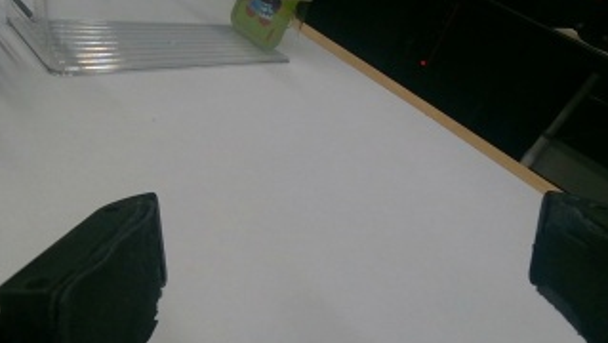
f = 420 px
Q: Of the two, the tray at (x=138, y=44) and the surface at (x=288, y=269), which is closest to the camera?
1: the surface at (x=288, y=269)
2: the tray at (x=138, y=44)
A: 1
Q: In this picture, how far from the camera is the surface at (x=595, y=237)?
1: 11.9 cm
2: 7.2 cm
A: 2
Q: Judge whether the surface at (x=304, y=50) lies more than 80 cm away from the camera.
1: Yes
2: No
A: 2
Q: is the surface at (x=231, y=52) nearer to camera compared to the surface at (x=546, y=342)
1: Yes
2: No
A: 2
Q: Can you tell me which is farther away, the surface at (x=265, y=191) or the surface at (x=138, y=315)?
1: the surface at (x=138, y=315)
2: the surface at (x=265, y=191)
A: 2
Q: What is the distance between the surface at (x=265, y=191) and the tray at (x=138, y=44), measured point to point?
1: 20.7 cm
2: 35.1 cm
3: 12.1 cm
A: 1
